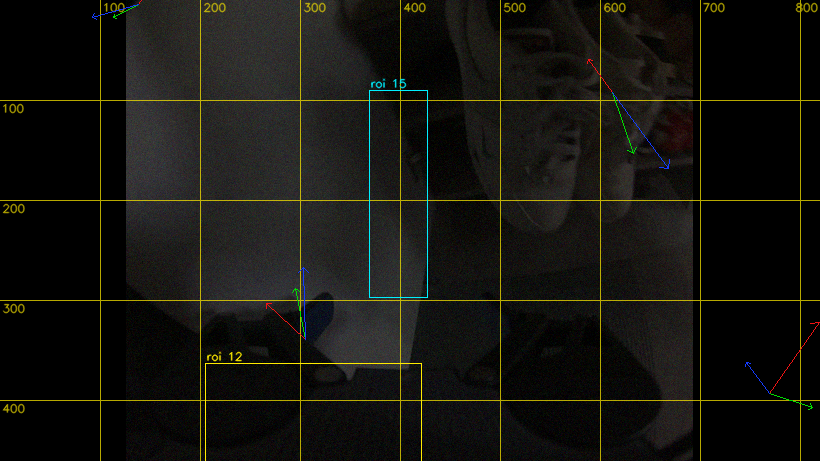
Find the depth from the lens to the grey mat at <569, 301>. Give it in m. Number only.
0.47
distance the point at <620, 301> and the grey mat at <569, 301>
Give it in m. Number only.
0.12
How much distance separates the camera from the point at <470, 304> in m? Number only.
0.58
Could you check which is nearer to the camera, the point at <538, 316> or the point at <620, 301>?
point at <538, 316>
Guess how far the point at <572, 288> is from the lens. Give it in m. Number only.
0.49
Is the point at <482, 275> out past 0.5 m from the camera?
Yes.
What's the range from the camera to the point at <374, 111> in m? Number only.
0.34
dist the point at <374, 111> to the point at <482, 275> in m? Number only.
0.45
